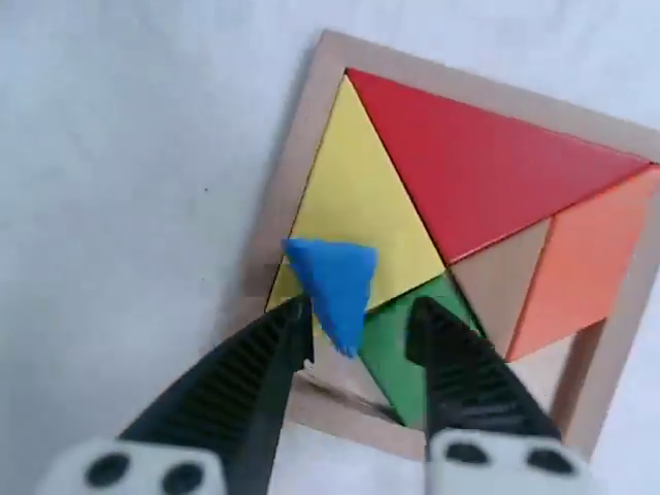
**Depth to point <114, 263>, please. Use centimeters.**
16.7 cm

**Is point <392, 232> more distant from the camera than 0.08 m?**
Yes

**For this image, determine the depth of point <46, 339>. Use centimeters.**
16.8 cm

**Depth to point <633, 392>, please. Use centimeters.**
16.4 cm

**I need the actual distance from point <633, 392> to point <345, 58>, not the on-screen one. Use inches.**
6.0 in

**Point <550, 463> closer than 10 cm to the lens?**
Yes

